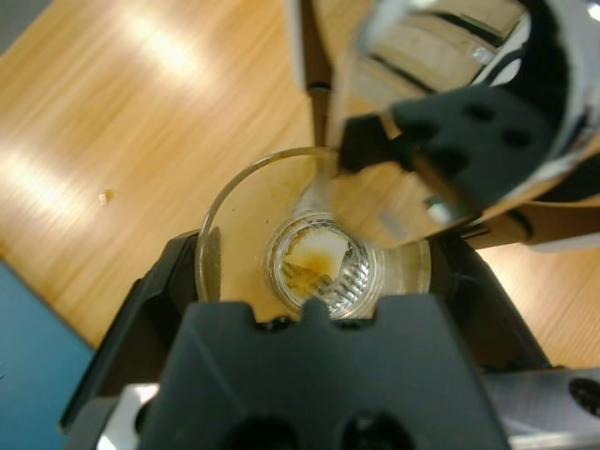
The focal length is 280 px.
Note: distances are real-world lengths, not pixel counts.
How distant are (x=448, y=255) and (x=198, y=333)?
0.262 ft

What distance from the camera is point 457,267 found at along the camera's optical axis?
87 mm

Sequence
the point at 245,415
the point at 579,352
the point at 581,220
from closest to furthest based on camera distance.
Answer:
the point at 245,415 → the point at 581,220 → the point at 579,352

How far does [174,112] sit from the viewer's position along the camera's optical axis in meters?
0.225

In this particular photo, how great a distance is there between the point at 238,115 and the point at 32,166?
0.575ft

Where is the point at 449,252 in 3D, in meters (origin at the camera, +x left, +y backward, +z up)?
(-0.048, -0.093, -0.003)

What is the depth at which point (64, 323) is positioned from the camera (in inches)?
7.92

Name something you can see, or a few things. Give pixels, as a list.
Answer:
- glass (314, 248)

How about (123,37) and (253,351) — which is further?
(123,37)

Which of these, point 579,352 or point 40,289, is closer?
point 579,352

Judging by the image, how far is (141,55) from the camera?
23.4 cm

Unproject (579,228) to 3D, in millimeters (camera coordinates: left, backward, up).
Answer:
(-67, -67, 4)

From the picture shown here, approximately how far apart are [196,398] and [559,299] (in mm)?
246

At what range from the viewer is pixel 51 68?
0.236 metres

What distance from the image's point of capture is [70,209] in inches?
8.52

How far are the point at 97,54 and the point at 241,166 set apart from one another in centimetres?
16.8

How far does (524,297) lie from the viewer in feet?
0.636

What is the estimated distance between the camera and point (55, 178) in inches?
8.69
